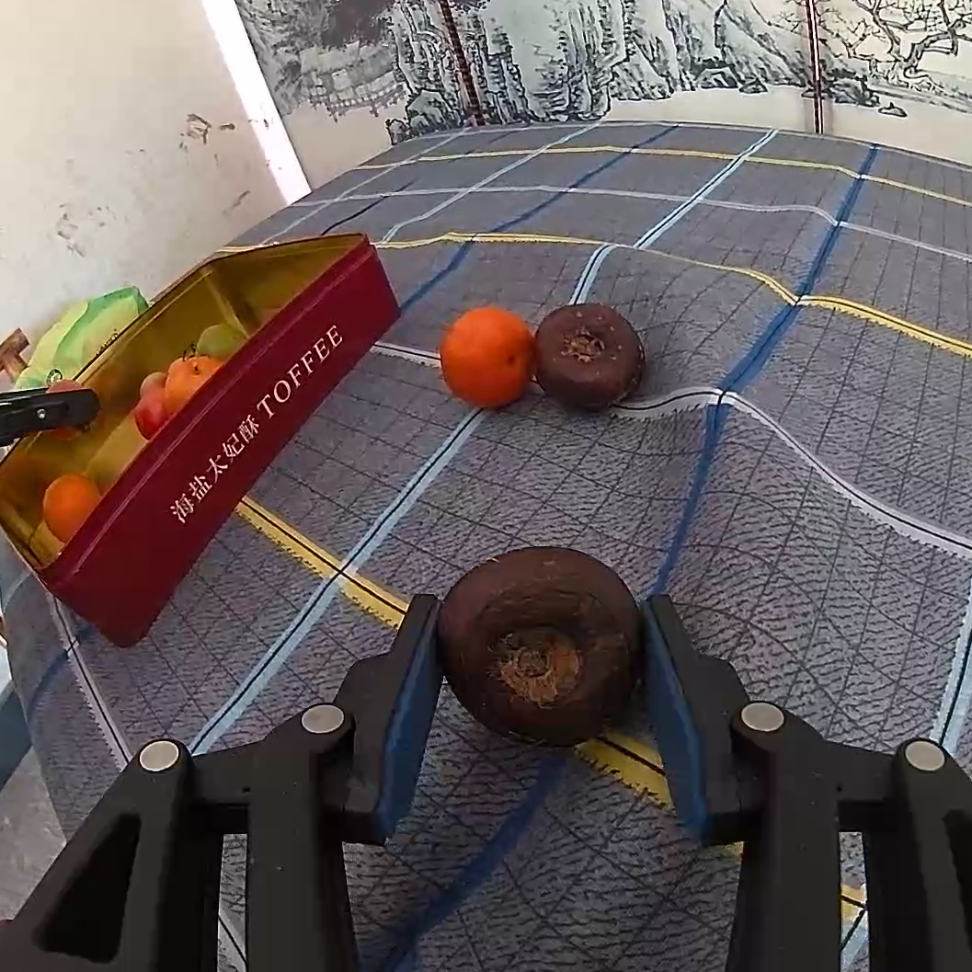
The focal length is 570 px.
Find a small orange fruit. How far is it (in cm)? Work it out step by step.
Location: (486, 353)
Edges: (486, 307), (486, 407)
Span in pixels = 407 - 307 = 100 px
Actual span ≈ 3.9 cm
Distance = focal length * actual span / span in pixels = 570 * 3.9 / 100 = 22.2 cm
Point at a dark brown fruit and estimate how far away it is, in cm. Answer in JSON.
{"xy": [542, 627], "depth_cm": 10.3}
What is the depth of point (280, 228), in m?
0.535
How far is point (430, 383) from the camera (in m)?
0.252
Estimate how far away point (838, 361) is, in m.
0.205
